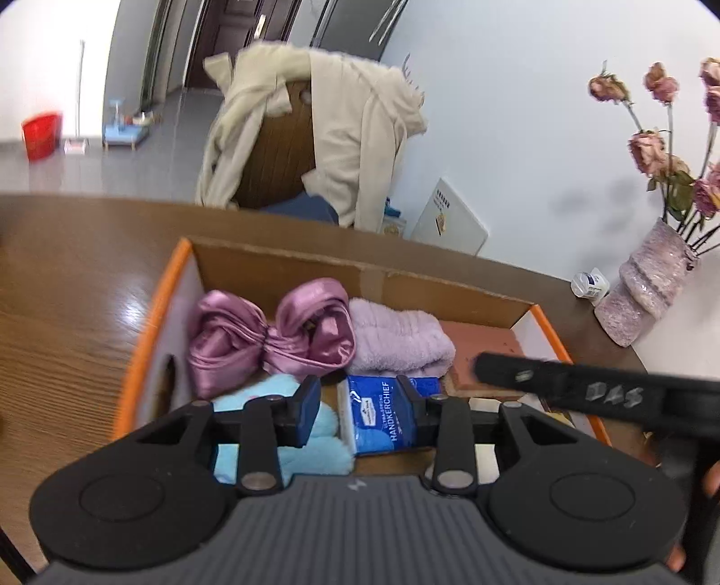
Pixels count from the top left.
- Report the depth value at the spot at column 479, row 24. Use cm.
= 103.4
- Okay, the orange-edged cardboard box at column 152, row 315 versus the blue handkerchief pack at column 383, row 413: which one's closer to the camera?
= orange-edged cardboard box
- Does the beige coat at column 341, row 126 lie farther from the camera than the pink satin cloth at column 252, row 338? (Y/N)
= Y
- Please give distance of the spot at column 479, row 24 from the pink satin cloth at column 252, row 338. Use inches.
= 63.0
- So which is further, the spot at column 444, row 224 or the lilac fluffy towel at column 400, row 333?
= spot at column 444, row 224
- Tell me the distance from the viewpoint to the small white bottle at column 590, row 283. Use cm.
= 53.4
